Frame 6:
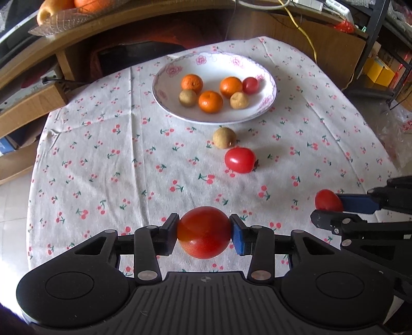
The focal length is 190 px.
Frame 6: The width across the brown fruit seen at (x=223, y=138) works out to 1.1 in.
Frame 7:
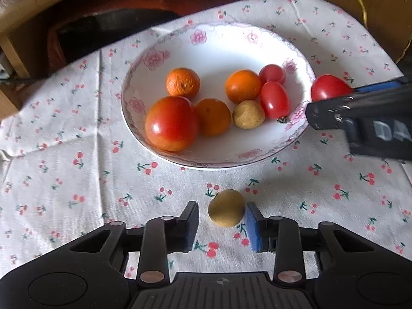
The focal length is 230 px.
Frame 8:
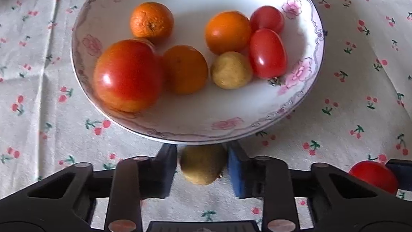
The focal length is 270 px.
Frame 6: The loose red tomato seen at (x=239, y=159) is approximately 1.4 in in width.
